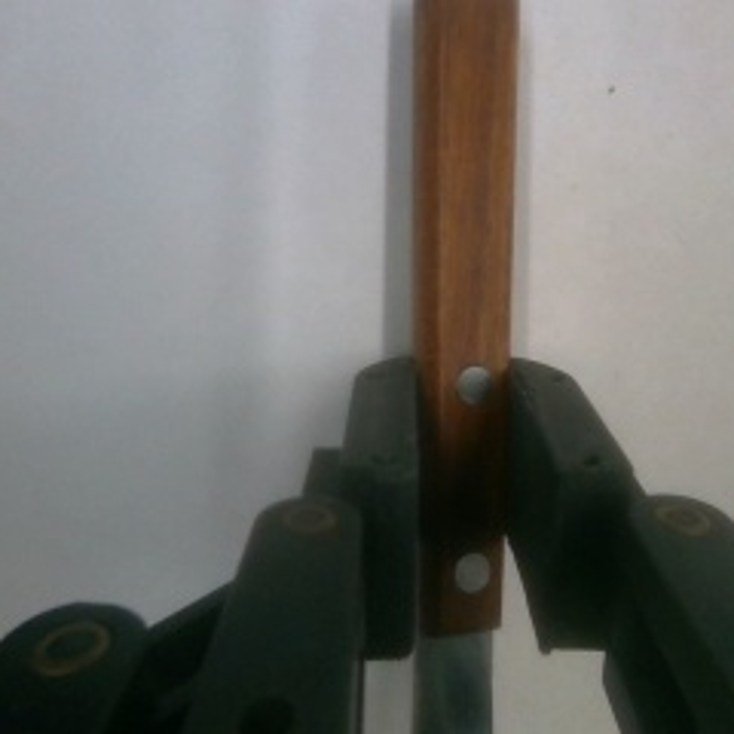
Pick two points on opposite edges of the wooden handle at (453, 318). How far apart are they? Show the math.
Actual size ≈ 1.2 cm
Endpoints: (417, 318), (509, 318)
Size in pixels = 509 - 417 = 92 px
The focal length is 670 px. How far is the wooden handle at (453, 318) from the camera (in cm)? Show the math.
Distance = focal length · actual size / size in pixels = 670 · 1.2 / 92 = 8.7 cm
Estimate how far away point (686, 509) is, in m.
0.071
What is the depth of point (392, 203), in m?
0.109
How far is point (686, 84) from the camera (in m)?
0.113
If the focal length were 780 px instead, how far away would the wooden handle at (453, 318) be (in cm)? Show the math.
Distance = focal length · actual size / size in pixels = 780 · 1.2 / 92 = 10.2 cm
